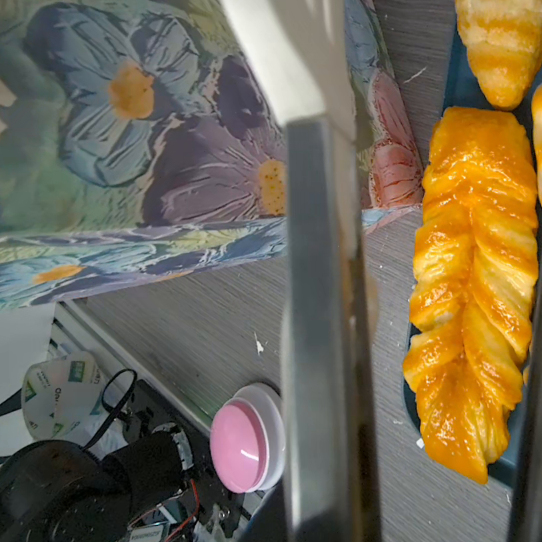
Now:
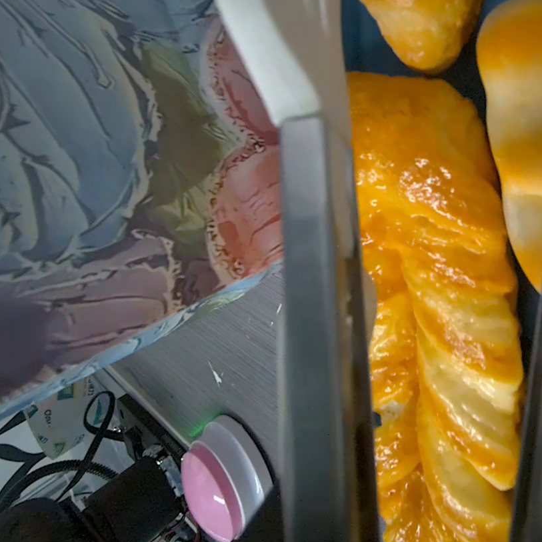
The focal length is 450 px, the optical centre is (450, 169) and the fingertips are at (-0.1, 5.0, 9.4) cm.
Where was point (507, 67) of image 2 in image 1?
out of view
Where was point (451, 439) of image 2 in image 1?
[492, 314]
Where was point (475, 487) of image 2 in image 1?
[501, 348]
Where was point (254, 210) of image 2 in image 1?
[386, 174]
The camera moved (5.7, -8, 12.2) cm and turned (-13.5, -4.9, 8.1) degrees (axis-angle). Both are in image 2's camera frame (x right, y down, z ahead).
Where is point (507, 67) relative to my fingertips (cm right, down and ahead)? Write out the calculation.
In image 1: out of view, so can't triangulate
Estimated depth ~ 12.8 cm
Right of the camera ~ 1.6 cm
Down from the camera ~ -2.7 cm
Offset = (right, down, depth) - fingertips = (1.6, -2.7, 12.8) - (-0.1, 5.0, 9.4) = (1.7, -7.7, 3.4) cm
Between the fingers? no
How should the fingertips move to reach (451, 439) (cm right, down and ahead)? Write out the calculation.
In image 1: (492, 314)
Lens distortion: small
Corrected for the turn = (492, 314) rotated by (13.5, 4.9, -8.1) degrees = (541, 195)
Disparity in y = 195 - 439 = -244 px
Pixels from centre = 195 - 169 = 26 px
Depth = (focal length * move down - pixels from centre * move ahead) / disparity = (450 * (-8) - 26 * 12.2) / (-244) = (-3600 - 317.2) / (-244) = -3917.2 / (-244) = 16.1 cm
Right of the camera ~ 0.1 cm
Down from the camera ~ 9.0 cm
Offset = (right, down, depth) - fingertips = (0.1, 9.0, 16.1) - (-0.1, 5.0, 9.4) = (0.2, 4.0, 6.7) cm
Between the fingers? no
